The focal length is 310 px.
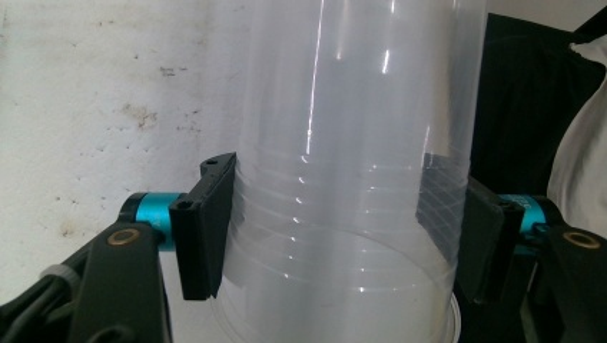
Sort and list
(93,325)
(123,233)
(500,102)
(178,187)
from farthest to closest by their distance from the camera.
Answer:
(500,102) → (178,187) → (123,233) → (93,325)

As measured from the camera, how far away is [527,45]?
0.315 meters

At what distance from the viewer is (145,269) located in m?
0.058

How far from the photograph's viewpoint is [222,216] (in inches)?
3.60

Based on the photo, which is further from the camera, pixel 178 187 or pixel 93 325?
pixel 178 187

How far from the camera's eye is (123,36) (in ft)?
0.616

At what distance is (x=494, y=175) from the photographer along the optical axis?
311mm

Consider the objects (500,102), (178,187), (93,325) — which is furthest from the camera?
(500,102)

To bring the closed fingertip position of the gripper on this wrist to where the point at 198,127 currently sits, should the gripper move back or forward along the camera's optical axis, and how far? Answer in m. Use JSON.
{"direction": "forward", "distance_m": 0.070}

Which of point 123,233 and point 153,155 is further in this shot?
point 153,155

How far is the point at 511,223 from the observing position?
7.3 cm

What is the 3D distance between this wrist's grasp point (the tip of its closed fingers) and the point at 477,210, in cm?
4.8

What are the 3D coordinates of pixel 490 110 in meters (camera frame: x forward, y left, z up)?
(0.303, -0.183, 0.060)

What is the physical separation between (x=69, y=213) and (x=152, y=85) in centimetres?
8.8

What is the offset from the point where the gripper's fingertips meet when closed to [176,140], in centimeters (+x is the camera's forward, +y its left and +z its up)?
(6.8, 8.4, 2.6)

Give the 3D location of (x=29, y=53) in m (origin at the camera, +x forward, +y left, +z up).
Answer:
(0.185, 0.164, 0.071)

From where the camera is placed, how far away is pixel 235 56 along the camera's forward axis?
189mm

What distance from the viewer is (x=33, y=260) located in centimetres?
17.2

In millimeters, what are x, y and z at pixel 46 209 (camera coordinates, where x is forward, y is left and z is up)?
(175, 146, -21)

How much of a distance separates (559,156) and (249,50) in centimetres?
31.3

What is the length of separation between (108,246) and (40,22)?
0.660 ft

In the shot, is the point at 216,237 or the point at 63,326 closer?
the point at 63,326

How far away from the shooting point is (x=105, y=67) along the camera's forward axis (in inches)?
7.29

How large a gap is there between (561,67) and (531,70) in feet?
0.111

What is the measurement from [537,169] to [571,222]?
5.6cm

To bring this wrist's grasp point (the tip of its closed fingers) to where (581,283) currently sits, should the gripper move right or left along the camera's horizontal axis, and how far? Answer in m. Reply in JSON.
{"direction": "right", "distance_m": 0.040}

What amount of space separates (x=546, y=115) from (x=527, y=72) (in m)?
0.046
